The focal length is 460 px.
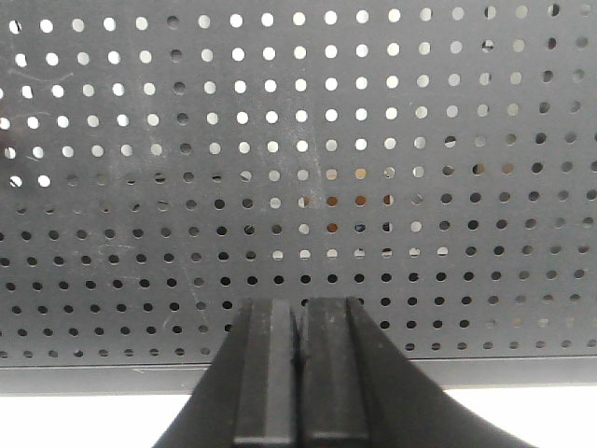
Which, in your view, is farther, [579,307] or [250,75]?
[579,307]

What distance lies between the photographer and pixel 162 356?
29.0cm

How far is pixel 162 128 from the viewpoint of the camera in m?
0.250

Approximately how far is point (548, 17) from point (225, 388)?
0.799 feet

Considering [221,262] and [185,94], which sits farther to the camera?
[221,262]

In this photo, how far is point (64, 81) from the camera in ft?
0.797

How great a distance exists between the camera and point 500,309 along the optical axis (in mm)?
279

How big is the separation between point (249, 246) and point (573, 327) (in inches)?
7.99

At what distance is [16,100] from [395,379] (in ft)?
0.825

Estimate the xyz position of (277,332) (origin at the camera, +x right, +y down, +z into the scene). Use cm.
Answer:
(-0.4, 2.6, 9.6)

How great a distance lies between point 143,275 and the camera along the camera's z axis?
0.274 metres

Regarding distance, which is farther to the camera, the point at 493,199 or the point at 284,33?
the point at 493,199

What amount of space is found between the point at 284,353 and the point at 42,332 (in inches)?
10.02

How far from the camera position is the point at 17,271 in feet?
0.897

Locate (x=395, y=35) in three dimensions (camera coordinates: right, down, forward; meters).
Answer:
(0.049, -0.089, 0.235)

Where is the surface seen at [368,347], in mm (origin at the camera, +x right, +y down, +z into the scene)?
(13, 26, 87)

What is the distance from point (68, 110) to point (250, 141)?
0.098m

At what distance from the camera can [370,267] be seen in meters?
0.272

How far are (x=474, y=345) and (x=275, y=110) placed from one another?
0.188m

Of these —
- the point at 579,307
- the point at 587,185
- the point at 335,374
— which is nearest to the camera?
the point at 335,374

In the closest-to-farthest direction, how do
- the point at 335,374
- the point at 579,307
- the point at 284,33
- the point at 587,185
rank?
the point at 335,374 < the point at 284,33 < the point at 587,185 < the point at 579,307

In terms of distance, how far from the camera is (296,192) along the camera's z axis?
0.259 metres

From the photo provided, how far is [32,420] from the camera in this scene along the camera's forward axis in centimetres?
29.1
